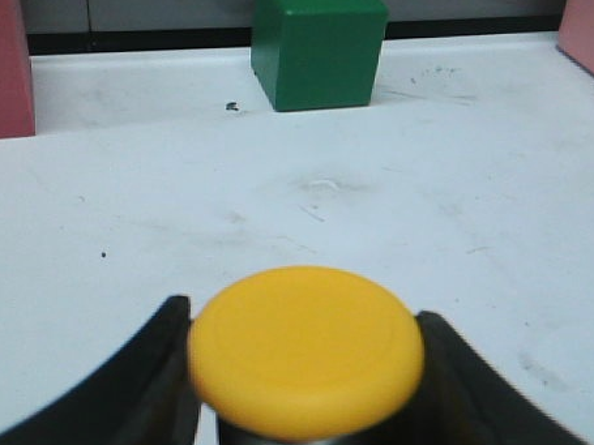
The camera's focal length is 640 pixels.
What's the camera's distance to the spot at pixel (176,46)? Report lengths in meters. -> Approximately 0.34 meters.
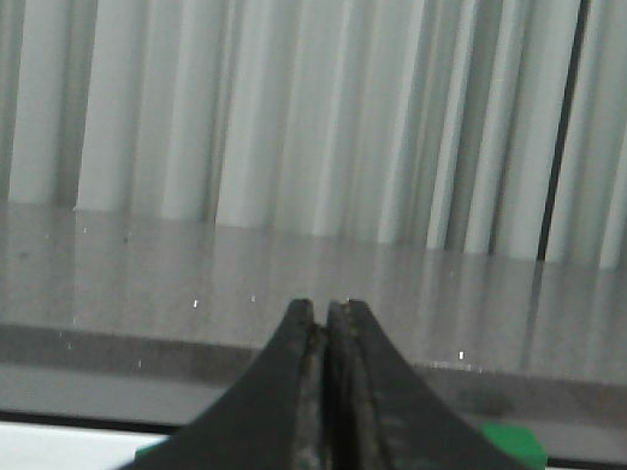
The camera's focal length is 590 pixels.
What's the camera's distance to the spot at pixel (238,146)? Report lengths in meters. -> Approximately 1.17 meters.
